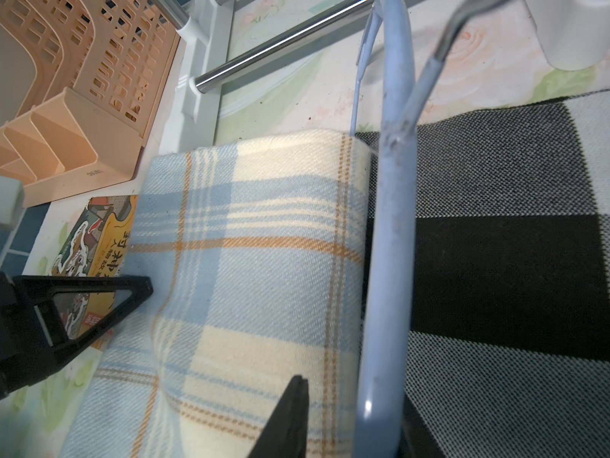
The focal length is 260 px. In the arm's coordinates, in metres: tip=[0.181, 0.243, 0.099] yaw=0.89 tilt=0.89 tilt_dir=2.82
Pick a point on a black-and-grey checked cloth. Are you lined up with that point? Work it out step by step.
Black-and-grey checked cloth: pixel (520, 258)
Where the gripper would land, going straight down: (390, 365)
Gap right in the picture ≈ 0.084 m
Gap up in the picture ≈ 0.059 m
Picture right, in the arm's axes = (cos(yaw), sin(yaw)) = (cos(0.89), sin(0.89)) = (0.629, 0.777)
Picture up, in the arm's axes = (-sin(yaw), cos(yaw)) = (-0.777, 0.629)
Move = gap right × picture right + gap up × picture up = 0.084 × (0.629, 0.777) + 0.059 × (-0.777, 0.629) = (0.007, 0.102) m
New position = tip + move = (0.181, 0.243) + (0.007, 0.102) = (0.188, 0.345) m
Distance to move = √(0.007² + 0.102²) = 0.102 m
Lined up (within 0.02 m)? 0.102 ≥ 0.02, so no
